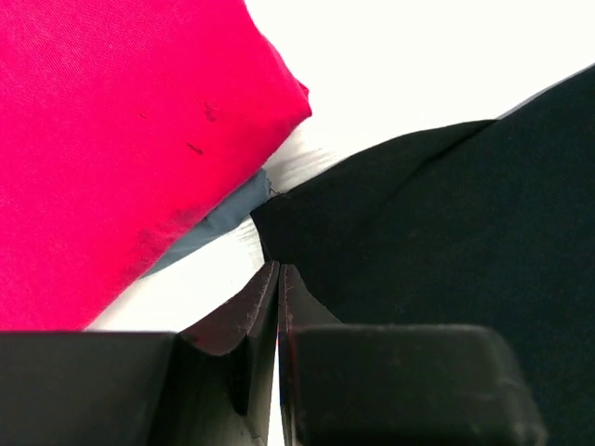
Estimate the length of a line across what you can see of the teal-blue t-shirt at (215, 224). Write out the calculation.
Actual size ≈ 7.1 cm
Opposite edges: (160, 270), (269, 181)
Size in pixels = √((269 − 160)² + (270 − 181)²) = 141 px
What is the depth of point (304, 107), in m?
0.149
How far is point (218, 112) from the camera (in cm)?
12.7
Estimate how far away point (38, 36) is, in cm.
11.7
